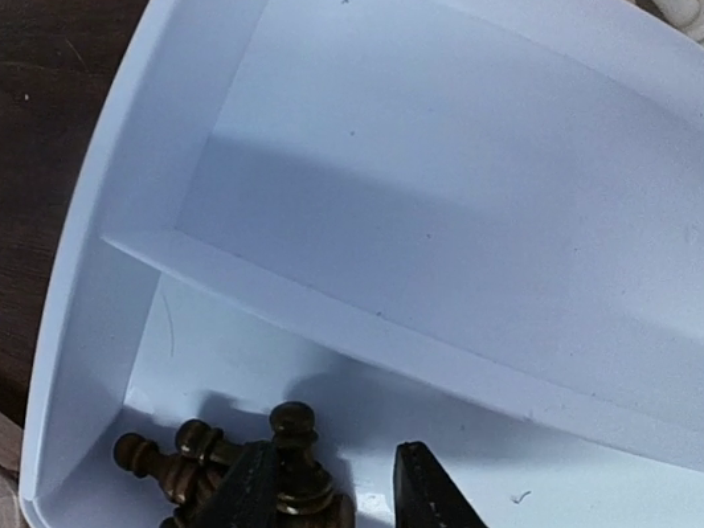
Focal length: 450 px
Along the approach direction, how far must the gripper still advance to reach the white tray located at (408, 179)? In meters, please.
0.036 meters
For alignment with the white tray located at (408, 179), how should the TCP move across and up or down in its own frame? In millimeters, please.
Right by 17 millimeters / up by 55 millimeters
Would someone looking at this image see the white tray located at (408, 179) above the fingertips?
Yes
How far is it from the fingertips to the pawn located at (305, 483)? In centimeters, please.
1.2 centimeters
